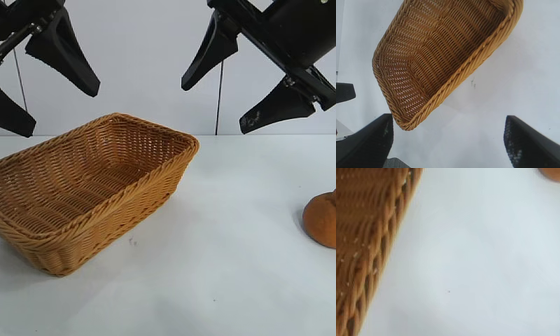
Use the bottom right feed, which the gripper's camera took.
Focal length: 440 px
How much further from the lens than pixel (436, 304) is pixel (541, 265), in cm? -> 8.7 cm
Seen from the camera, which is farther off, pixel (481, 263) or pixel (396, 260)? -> pixel (481, 263)
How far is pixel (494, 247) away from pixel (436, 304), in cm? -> 8.8 cm
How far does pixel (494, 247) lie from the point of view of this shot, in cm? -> 43.7 cm
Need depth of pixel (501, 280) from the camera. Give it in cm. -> 44.2 cm
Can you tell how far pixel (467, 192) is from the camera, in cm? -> 41.6 cm
